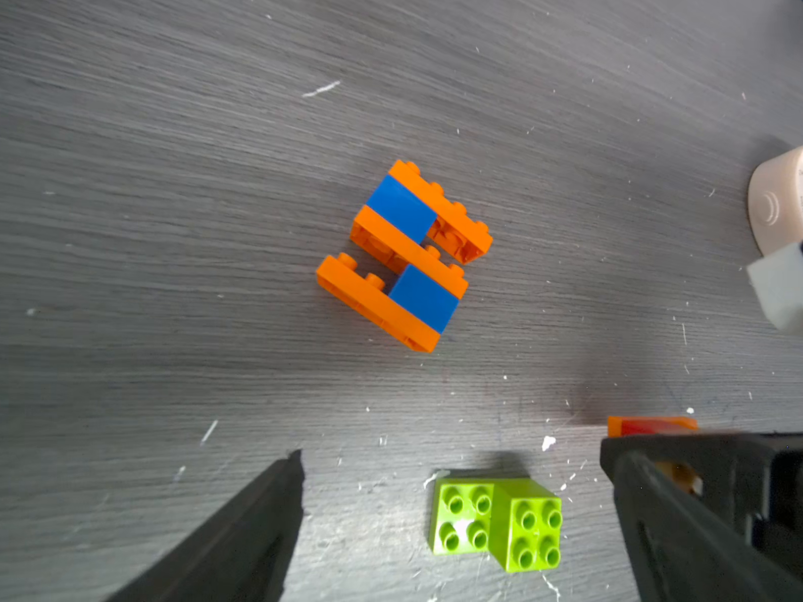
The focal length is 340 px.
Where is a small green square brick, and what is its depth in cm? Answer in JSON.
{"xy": [463, 495], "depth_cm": 18.3}
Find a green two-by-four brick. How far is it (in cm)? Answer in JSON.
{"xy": [497, 516], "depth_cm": 18.0}
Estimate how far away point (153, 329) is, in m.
0.149
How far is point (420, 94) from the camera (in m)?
0.216
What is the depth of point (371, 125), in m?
0.201
